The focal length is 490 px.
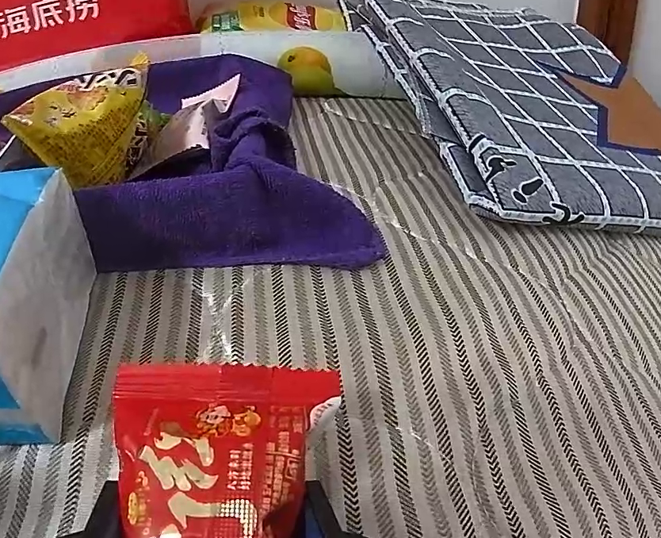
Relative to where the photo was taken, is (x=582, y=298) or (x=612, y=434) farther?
(x=582, y=298)

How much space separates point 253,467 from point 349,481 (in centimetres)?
4.5

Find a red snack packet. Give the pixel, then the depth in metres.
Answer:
(212, 487), 0.089 metres

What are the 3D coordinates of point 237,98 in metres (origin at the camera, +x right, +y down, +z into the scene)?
(-0.046, -0.095, 0.256)

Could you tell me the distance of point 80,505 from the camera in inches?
4.31

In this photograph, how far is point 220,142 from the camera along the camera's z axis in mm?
215

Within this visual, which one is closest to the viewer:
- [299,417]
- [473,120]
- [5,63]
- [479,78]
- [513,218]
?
[299,417]

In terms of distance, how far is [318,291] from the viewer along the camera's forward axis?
0.624 feet

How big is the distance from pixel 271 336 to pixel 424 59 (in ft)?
0.685

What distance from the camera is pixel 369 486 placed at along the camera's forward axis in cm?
12.7

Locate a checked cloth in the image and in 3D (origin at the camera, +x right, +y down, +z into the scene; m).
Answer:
(536,90), at (0.162, -0.140, 0.333)

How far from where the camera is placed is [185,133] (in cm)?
23.3

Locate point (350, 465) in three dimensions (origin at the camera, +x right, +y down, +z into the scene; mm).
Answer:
(7, 55, 132)

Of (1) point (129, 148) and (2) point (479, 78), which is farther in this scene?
(2) point (479, 78)

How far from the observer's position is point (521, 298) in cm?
20.1

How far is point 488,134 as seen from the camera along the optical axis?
0.813 feet

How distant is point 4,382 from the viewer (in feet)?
0.322

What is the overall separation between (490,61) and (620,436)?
30.3 cm

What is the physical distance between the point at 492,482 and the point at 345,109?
11.57 inches
